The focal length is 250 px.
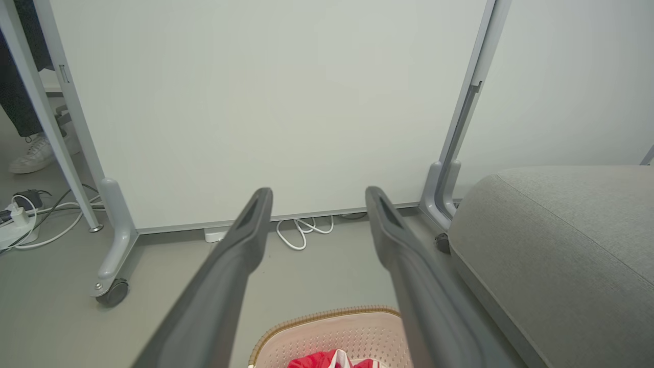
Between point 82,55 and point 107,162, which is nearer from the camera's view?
point 82,55

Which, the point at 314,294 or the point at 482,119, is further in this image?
the point at 482,119

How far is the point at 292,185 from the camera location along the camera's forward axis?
74.8cm

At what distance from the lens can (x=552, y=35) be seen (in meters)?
0.70

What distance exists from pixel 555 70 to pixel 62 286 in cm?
153.9

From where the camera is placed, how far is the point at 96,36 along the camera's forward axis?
47.0 cm

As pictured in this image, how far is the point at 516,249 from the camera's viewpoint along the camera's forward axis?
47.7 centimetres

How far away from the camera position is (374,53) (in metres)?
0.62

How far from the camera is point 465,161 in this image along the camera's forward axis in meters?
0.88

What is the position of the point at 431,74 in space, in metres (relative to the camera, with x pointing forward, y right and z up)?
(0.686, 0.287, 0.282)

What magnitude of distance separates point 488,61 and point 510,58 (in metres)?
0.07

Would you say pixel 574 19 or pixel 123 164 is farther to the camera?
pixel 574 19

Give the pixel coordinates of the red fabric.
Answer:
(327, 359)

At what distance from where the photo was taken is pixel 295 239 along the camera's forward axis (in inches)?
32.02

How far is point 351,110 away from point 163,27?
458mm

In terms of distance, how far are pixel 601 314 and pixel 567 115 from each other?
82.0 centimetres

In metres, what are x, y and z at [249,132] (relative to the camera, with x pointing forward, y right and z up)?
(0.639, -0.199, 0.112)

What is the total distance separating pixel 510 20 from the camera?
2.159ft
